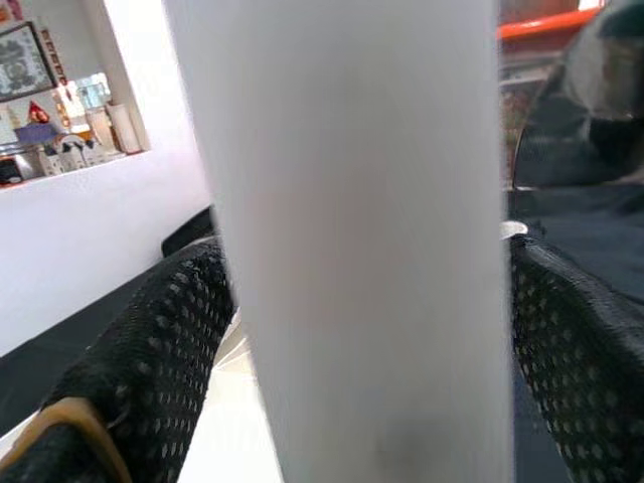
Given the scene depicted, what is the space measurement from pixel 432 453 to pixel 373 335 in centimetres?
2.3

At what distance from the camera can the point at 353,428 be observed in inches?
2.44

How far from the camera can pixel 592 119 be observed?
2.295ft

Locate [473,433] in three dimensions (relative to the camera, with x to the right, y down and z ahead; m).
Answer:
(0.025, 0.031, 0.064)

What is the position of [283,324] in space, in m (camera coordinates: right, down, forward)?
(-0.005, 0.013, 0.061)

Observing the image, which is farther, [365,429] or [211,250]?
[211,250]

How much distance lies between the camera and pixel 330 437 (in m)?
0.064

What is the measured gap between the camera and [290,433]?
6.6 centimetres

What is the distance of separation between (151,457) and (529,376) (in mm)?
68

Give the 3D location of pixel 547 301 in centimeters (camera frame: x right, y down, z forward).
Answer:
(4.0, 1.1, 7.1)

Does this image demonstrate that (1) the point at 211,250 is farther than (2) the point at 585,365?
Yes

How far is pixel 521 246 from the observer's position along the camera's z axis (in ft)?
0.266

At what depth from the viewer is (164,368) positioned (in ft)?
0.205

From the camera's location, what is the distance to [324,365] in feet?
0.195

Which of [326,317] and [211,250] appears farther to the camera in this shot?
[211,250]

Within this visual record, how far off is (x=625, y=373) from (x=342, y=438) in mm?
41

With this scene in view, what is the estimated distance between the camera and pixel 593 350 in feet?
0.198

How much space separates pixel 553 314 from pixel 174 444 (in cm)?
6.6

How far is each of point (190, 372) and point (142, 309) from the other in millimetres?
14

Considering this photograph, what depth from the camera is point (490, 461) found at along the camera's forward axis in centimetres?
6.8
